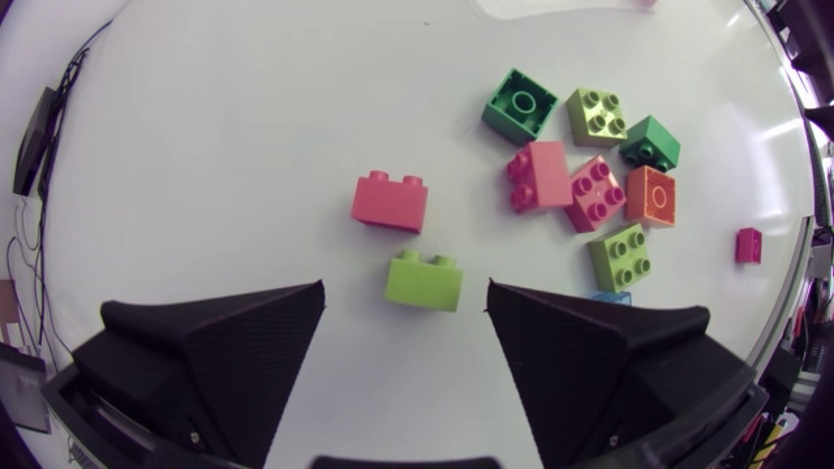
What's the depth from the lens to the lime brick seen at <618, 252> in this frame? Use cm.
13.0

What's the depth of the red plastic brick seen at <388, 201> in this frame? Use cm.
12.7

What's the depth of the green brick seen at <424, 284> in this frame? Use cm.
12.1

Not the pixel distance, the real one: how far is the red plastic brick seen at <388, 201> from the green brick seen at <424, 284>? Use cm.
3.9

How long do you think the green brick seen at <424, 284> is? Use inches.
1.2

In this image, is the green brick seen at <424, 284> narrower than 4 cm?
yep

